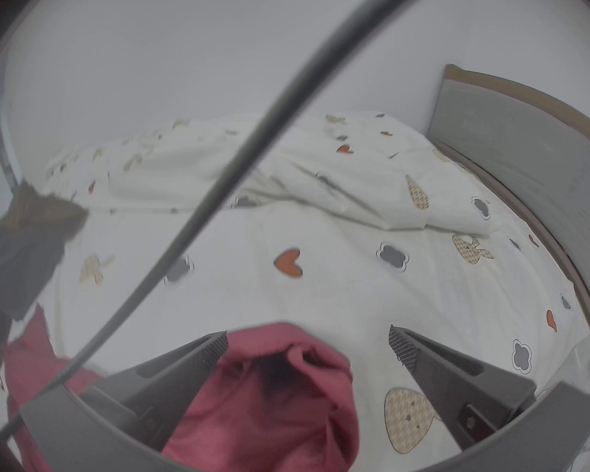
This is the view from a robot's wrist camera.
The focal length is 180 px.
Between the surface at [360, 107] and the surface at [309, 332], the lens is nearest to the surface at [309, 332].
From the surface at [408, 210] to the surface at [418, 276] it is 93 mm.
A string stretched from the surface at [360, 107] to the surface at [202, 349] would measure 903 mm.
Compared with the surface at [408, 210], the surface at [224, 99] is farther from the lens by 365 mm.
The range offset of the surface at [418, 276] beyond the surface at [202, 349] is 124 mm.
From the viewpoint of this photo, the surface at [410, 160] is 309 mm away.
